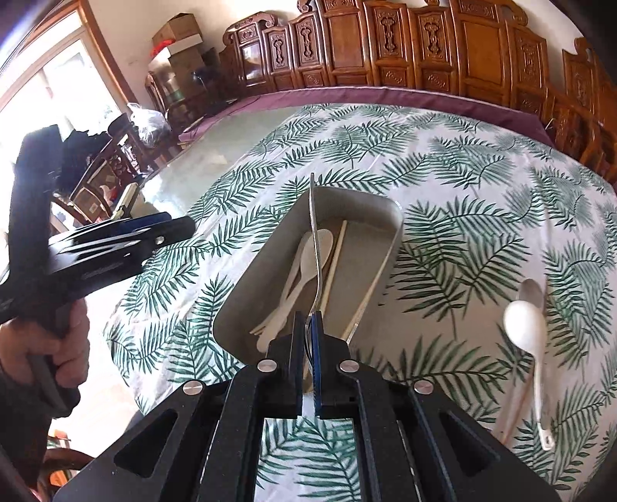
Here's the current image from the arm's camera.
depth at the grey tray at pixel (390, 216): 25.0 cm
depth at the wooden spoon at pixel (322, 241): 28.2 cm
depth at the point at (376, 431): 4.9 cm
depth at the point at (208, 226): 38.1 cm
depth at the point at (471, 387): 15.5 cm
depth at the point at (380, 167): 35.4 cm
